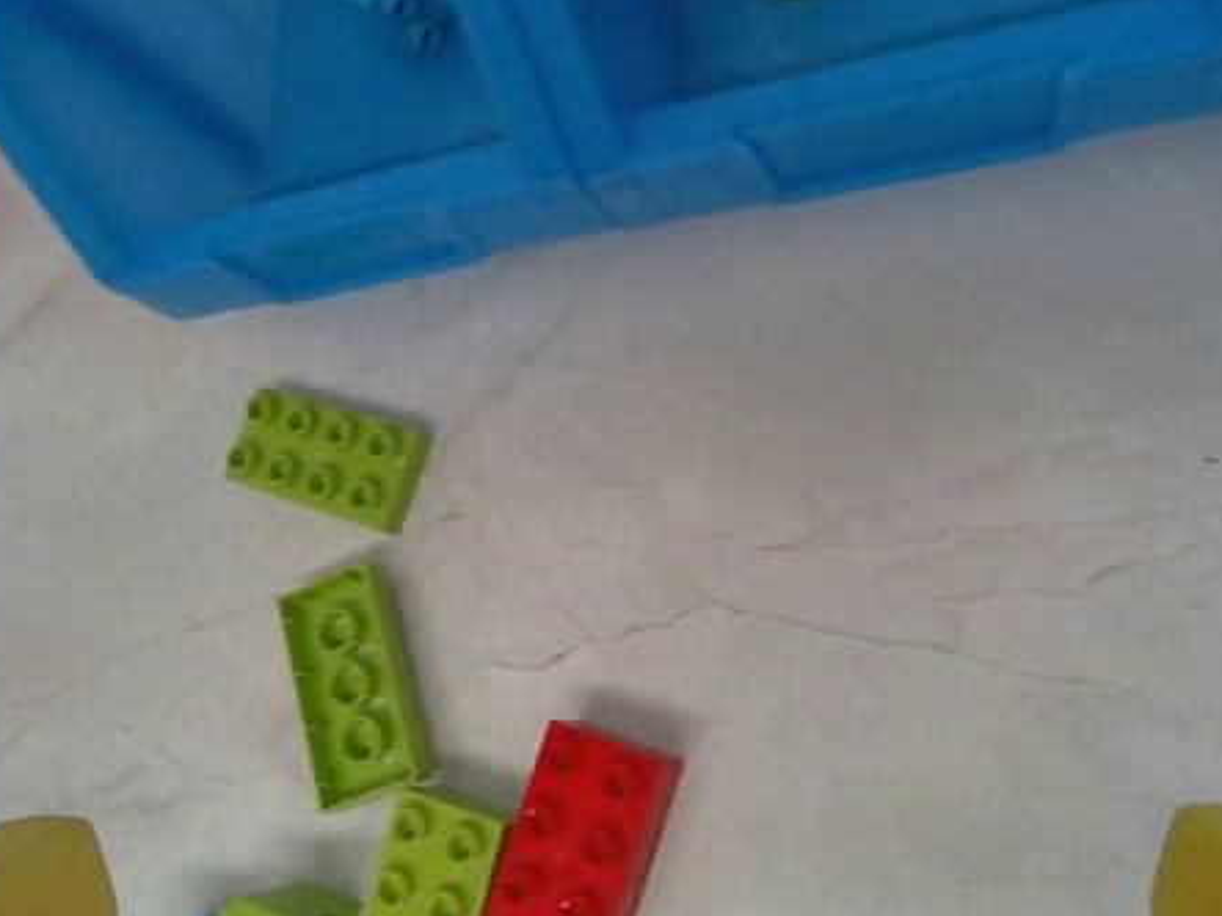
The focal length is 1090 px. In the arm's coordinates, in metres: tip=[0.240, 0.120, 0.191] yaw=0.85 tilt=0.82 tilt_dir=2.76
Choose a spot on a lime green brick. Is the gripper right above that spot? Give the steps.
Lime green brick: at (368, 746)
Going straight down, the gripper lands at: (886, 822)
Error right in the image ≈ -0.138 m
Error up in the image ≈ 0.021 m
Image right, in the arm's axes = (cos(yaw), sin(yaw)) = (cos(0.85), sin(0.85)) = (0.660, 0.751)
Image up, in the arm's axes = (-sin(yaw), cos(yaw)) = (-0.751, 0.660)
Move = error right × image right + error up × image up = -0.138 × (0.660, 0.751) + 0.021 × (-0.751, 0.660) = (-0.107, -0.090) m
Goal = tip + move = (0.240, 0.120) + (-0.107, -0.090) = (0.133, 0.030) m
Distance to move = √((-0.107)² + (-0.090)²) = 0.140 m
Lined up (within 0.02 m)? 0.140 ≥ 0.02, so no
